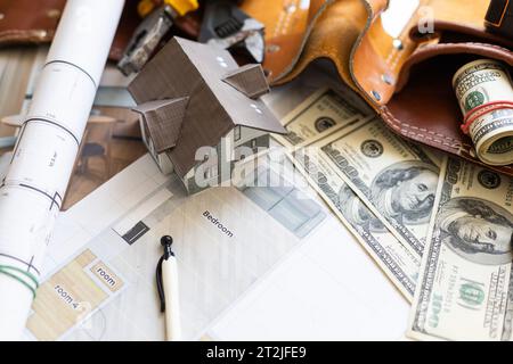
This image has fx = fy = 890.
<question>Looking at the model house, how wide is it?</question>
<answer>9.4 cm</answer>
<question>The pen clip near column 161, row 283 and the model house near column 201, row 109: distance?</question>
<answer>12.0 cm</answer>
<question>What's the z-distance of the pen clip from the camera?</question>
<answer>59.5 cm</answer>
